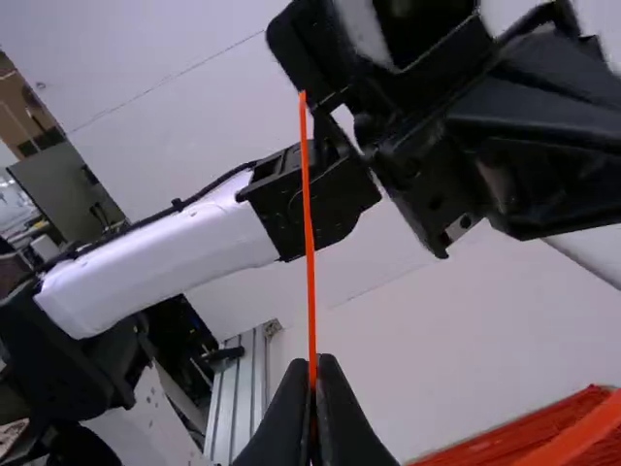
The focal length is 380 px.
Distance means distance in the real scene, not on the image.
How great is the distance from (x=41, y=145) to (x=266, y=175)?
8.663 ft

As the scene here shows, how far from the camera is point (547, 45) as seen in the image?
0.416 ft

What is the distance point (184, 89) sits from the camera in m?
0.70

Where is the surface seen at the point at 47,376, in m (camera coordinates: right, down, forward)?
(-0.202, 0.106, 0.287)

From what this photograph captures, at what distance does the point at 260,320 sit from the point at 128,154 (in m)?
0.47

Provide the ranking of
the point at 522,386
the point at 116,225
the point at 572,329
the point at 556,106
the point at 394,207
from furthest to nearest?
the point at 116,225, the point at 394,207, the point at 572,329, the point at 522,386, the point at 556,106

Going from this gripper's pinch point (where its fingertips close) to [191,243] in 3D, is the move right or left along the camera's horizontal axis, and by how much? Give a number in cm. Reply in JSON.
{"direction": "left", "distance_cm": 8.1}

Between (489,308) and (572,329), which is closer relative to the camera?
(572,329)

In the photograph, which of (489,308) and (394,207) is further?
(394,207)

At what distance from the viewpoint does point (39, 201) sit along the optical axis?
1414mm

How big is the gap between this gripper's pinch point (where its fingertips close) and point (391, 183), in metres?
0.09

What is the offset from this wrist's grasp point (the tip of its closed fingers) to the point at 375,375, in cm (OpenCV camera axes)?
(11.9, 22.2, 61.5)

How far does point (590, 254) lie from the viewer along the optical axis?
708 millimetres

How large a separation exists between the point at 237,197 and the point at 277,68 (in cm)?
54.7

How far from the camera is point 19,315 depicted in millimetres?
264

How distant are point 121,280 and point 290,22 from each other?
0.665ft

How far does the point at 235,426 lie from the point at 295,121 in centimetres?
59.2

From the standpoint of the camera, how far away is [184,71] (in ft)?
2.26

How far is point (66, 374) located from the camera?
0.29 meters

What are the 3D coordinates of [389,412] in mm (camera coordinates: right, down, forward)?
(130, 292, 634)

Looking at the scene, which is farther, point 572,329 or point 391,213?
point 391,213

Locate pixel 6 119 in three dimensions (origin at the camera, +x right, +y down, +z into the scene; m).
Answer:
(-1.804, -0.695, 2.225)

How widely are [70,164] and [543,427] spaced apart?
1.83 m

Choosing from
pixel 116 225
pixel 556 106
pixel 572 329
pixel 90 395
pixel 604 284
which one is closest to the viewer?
pixel 556 106

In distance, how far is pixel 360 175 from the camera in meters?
0.22

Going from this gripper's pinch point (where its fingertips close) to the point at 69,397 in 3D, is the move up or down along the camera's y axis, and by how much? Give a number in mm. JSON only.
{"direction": "down", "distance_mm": 91}

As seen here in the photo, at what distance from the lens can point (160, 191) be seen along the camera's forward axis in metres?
0.78
